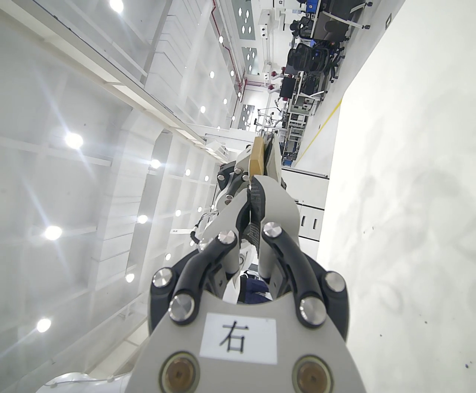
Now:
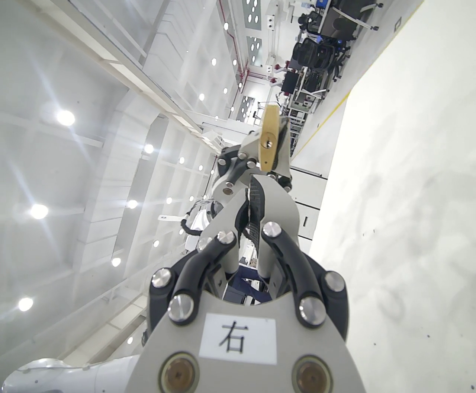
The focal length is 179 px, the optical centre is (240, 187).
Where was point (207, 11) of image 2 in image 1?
[201, 27]
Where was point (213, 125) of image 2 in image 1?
[216, 135]
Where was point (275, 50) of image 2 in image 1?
[270, 57]
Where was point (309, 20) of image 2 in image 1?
[301, 26]
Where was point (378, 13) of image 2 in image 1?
[368, 12]
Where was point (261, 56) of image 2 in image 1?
[257, 65]
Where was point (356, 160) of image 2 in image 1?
[352, 161]
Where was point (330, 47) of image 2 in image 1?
[324, 49]
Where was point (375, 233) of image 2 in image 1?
[374, 231]
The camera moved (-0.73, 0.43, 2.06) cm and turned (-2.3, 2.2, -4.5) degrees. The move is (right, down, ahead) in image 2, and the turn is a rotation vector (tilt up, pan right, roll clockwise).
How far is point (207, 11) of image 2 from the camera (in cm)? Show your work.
Same point in image 1: (201, 27)
Lens distortion: too large to triangulate
Depth by eye ≈ 396.7 cm
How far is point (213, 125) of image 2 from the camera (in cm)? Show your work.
Same point in image 1: (216, 135)
Lens distortion: small
Corrected for the turn = (216, 135) rotated by (2.3, -2.2, 4.5) degrees = (213, 125)
Parallax in x = 213 − 213 = 0 px, too small to triangulate
Depth by eye ≈ 531.3 cm
